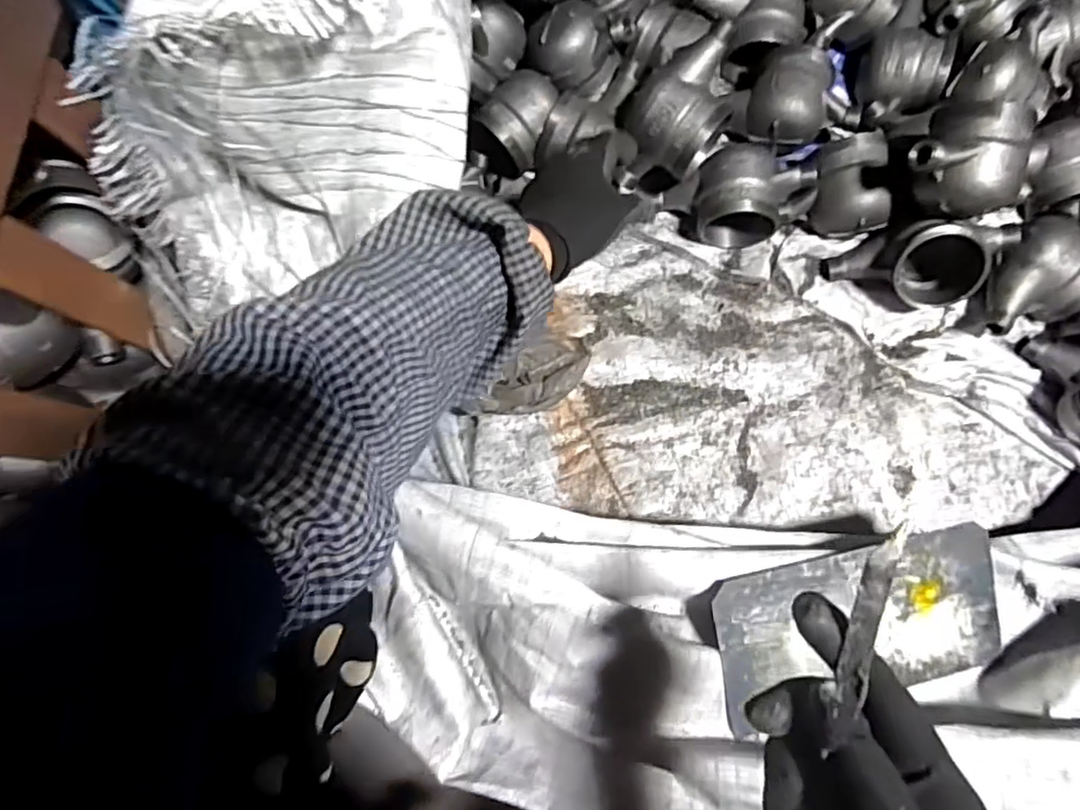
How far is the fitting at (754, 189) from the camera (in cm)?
62.9
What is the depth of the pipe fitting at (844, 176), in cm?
61.1
